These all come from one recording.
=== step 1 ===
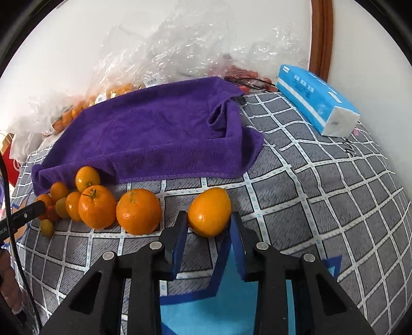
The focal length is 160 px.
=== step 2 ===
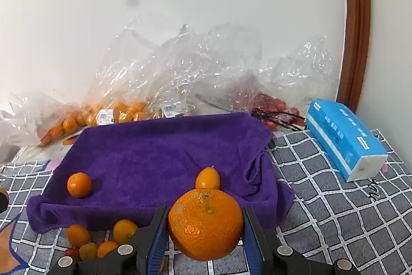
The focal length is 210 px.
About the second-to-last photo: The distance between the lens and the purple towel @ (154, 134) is 21.2 centimeters.
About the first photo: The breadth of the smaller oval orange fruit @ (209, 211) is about 3.7 centimeters.
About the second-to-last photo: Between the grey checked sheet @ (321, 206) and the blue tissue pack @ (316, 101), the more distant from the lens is the blue tissue pack.
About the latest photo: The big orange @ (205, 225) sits 9.4 centimeters from the camera.
